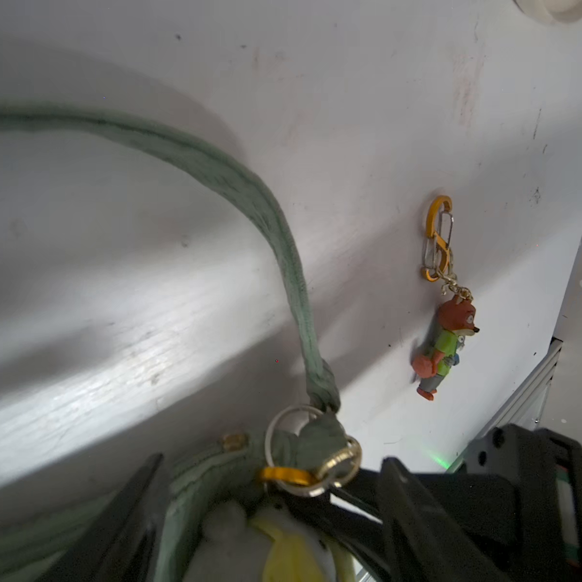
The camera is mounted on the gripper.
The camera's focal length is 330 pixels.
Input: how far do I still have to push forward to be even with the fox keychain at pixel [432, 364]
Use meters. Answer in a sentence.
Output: The approach-axis offset between the TCP and the fox keychain at pixel [432, 364] is 0.124 meters.
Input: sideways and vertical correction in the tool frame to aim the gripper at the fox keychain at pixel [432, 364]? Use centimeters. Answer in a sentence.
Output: The in-plane displacement from the gripper axis to the fox keychain at pixel [432, 364] amounts to 11.3 centimeters right and 6.8 centimeters down.
